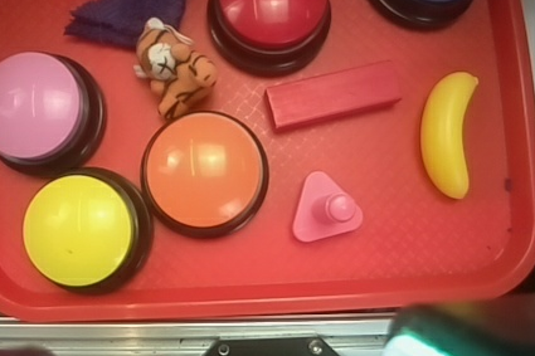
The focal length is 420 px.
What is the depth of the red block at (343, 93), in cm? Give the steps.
True span ≈ 9.1 cm
Endpoints: (271, 110), (396, 81)
Apparent span = √((396 − 271)² + (110 − 81)²) = 128 px
Distance from the camera = focal length × true span / apparent span = 420 × 9.1 / 128 = 29.9 cm
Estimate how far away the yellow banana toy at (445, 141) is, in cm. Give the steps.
True span ≈ 8.7 cm
Endpoints: (441, 192), (452, 73)
Apparent span = √((452 − 441)² + (192 − 73)²) = 120 px
Distance from the camera = focal length × true span / apparent span = 420 × 8.7 / 120 = 30.4 cm
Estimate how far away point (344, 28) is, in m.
0.300
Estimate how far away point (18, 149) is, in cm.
26.7
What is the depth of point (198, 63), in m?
0.256
